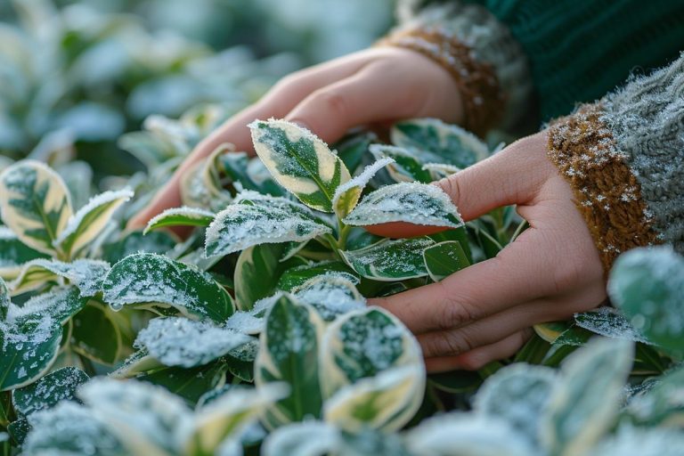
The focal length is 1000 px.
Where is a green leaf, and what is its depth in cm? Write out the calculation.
Position in the image: (291, 361)
Opposite edges: (289, 297), (291, 421)
Size in pixels = √((291 − 289)² + (421 − 297)²) = 124 px
Actual size ≈ 5.7 cm
Distance = focal length × actual size ÷ size in pixels = 1000 × 5.7 ÷ 124 = 46.0 cm
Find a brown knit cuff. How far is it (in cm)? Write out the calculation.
Position in the image: (600, 183)
Opposite edges: (570, 117), (631, 247)
Size in pixels = √((631 − 570)² + (247 − 117)²) = 144 px
Actual size ≈ 7.7 cm
Distance = focal length × actual size ÷ size in pixels = 1000 × 7.7 ÷ 144 = 53.5 cm
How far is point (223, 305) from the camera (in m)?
0.539
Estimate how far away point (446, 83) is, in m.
0.763
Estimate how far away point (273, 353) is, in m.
0.455
